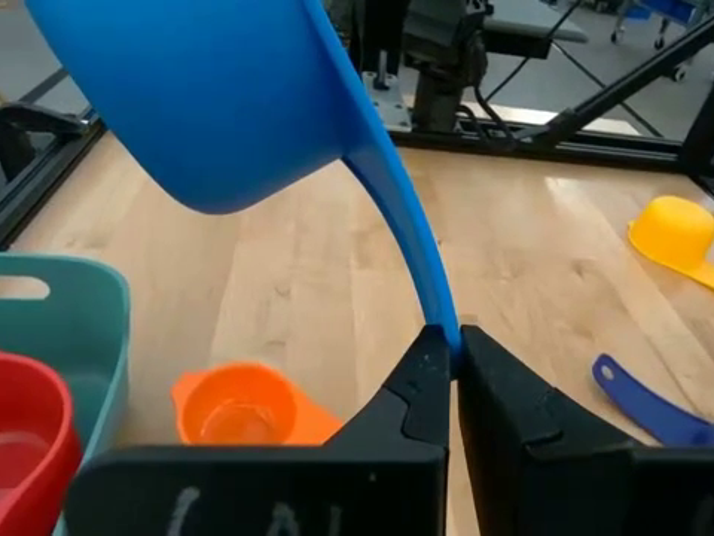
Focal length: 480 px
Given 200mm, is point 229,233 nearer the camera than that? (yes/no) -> no
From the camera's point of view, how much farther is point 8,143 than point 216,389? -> 216mm
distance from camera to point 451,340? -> 96mm
